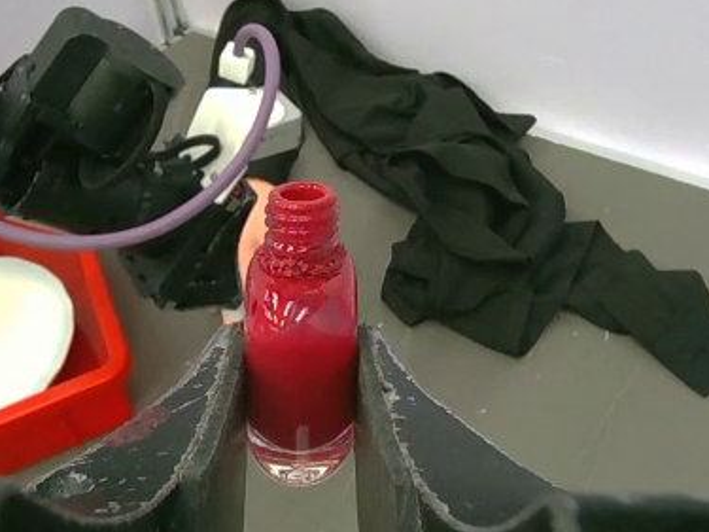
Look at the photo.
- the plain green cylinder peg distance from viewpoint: not in frame
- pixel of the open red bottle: x=299, y=292
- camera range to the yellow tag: not in frame
